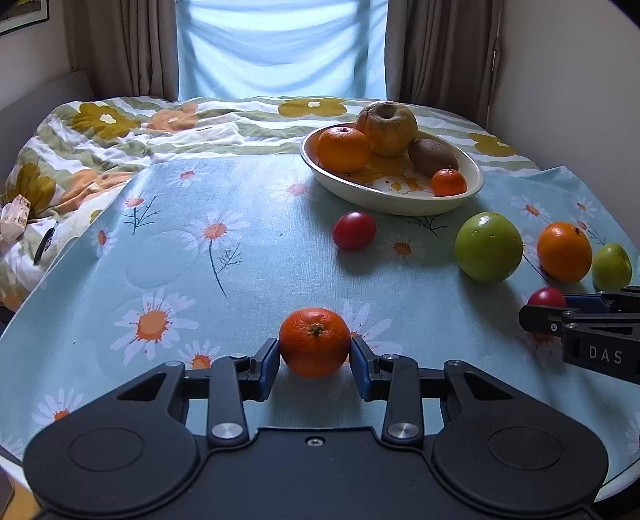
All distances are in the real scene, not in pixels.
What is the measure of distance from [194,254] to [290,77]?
4.848 feet

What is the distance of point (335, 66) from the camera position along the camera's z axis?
4.141 feet

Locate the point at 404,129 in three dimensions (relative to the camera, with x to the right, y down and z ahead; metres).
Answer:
(0.099, -0.164, 0.292)

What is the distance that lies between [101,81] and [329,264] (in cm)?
172.6

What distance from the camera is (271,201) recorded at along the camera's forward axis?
0.28 metres

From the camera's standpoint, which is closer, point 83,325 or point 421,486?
point 421,486

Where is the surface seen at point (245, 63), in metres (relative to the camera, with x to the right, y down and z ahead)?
(-0.360, -1.108, 1.228)

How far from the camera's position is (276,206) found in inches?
10.72

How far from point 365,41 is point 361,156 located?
1.41 meters

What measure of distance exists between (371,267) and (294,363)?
0.11 m

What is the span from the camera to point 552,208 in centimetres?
29.8

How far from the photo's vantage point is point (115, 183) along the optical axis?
69.5 cm

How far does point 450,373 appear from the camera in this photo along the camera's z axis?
0.09 m

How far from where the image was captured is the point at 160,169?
0.33 m

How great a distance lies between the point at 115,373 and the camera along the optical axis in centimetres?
15.4

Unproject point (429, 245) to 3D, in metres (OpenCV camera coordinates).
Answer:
(0.096, -0.026, 0.237)

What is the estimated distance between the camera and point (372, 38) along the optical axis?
1135mm

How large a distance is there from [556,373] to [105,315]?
0.33 meters

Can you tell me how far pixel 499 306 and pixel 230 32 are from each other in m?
1.66

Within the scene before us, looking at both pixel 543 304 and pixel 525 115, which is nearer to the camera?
pixel 543 304

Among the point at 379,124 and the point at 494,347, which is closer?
the point at 494,347

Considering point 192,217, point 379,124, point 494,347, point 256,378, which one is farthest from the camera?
point 379,124

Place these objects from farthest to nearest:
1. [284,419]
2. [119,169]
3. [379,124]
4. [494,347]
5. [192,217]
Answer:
[119,169], [379,124], [192,217], [494,347], [284,419]
